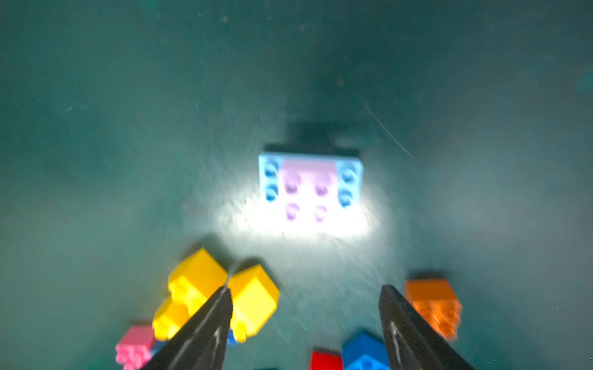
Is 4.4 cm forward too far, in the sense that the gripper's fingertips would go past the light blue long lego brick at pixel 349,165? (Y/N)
N
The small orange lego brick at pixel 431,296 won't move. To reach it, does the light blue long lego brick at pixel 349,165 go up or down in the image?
Down
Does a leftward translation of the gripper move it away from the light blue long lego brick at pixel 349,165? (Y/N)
Y
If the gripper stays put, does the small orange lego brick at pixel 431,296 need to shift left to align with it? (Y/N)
Y
